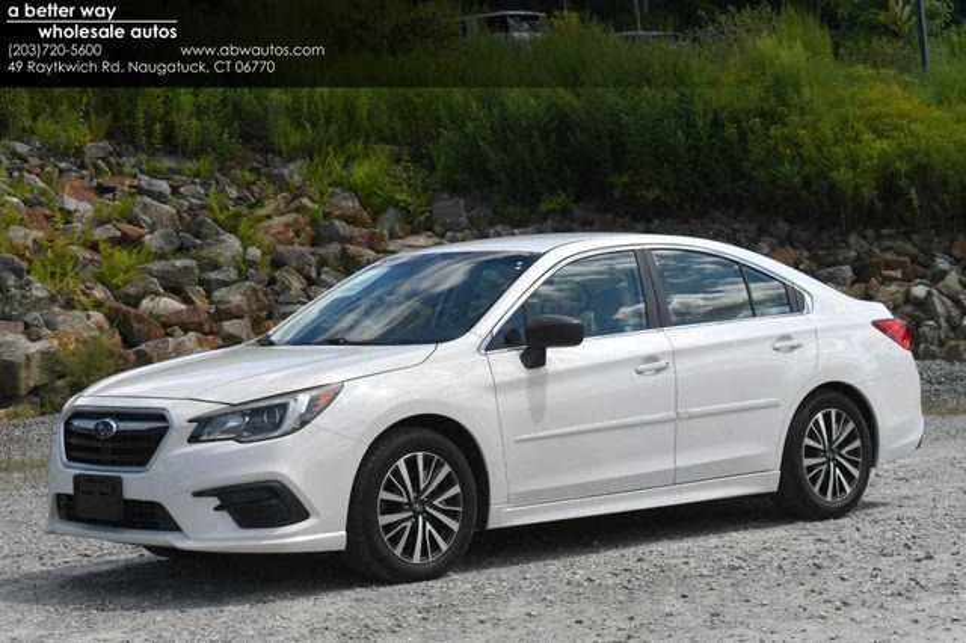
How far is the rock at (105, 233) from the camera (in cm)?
2037.5
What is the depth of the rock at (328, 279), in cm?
2093.8
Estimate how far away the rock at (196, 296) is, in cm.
1973.4
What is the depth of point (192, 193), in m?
21.91
